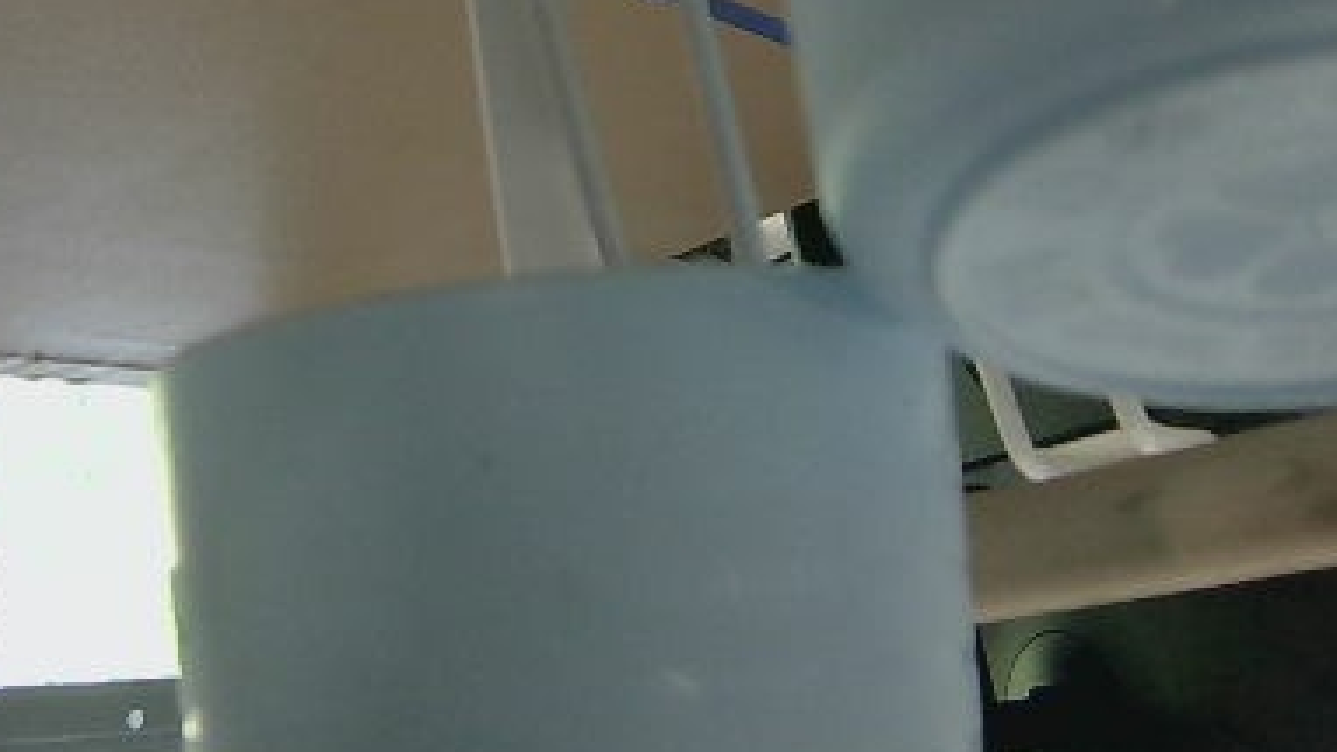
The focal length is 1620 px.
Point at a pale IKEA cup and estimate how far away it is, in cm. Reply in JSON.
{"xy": [575, 571], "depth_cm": 11.1}
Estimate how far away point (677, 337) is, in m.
0.115
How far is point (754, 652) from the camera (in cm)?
11.3
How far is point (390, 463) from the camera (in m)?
0.114
